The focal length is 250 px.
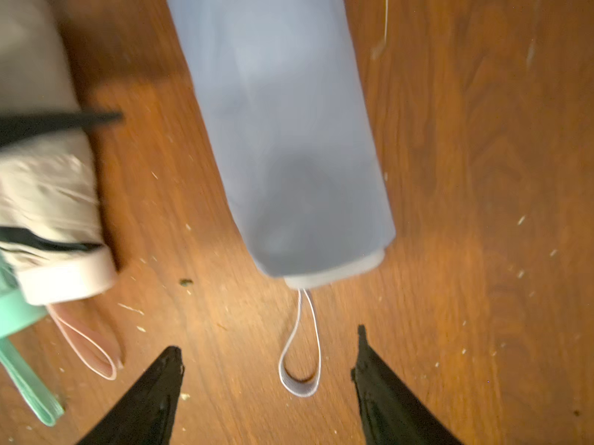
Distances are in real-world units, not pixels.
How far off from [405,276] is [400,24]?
12.3 centimetres

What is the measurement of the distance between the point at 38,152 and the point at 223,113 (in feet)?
0.310

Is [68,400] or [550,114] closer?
[550,114]

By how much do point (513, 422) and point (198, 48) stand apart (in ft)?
0.891

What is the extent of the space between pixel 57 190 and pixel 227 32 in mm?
118

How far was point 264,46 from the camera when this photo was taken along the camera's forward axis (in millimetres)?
121

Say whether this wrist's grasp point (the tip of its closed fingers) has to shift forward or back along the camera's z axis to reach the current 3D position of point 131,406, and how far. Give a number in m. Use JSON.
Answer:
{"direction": "back", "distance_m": 0.032}

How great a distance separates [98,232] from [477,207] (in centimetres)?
21.8

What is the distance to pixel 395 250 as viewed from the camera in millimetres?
149

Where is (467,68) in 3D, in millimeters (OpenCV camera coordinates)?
(84, -71, 132)

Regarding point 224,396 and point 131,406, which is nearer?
point 131,406

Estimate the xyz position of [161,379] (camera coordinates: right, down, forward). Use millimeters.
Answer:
(-43, 47, 76)

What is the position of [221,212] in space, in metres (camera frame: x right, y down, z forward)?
(-0.046, -0.006, 0.146)

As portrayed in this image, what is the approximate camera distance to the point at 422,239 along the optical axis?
148mm

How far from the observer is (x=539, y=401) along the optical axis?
6.43 inches

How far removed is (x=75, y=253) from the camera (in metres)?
0.128

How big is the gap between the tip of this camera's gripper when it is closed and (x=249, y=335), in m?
0.072

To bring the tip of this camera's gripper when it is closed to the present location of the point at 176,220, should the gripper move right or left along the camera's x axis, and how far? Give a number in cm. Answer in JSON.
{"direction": "left", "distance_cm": 6.6}

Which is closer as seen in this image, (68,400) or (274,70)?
(274,70)

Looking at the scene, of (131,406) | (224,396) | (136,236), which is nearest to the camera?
(131,406)

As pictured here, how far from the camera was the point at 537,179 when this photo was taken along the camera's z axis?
0.469 feet

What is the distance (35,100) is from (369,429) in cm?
19.8

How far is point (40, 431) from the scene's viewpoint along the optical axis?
18.6cm

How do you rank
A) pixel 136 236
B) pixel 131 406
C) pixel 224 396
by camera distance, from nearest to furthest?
pixel 131 406, pixel 136 236, pixel 224 396

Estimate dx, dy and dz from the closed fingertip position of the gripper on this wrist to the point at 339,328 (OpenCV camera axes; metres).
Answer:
(0.034, 0.012, 0.063)

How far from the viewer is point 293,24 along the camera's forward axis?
0.120 m

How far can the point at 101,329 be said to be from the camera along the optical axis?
165 mm
